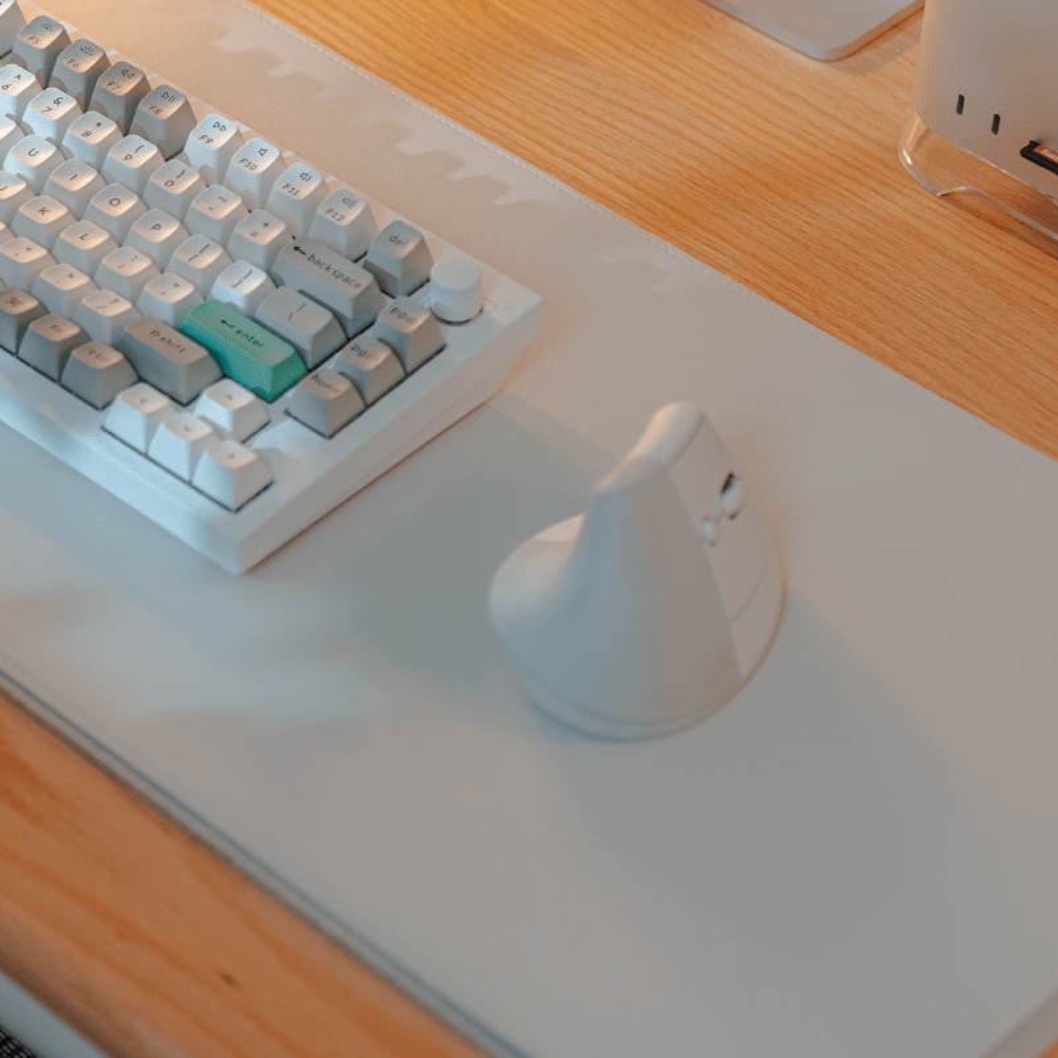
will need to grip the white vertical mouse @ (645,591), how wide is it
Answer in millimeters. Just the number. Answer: 73
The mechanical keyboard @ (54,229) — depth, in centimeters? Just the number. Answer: 119.3
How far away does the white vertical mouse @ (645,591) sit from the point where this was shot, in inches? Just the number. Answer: 42.1
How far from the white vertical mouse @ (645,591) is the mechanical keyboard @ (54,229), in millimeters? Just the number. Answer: 234
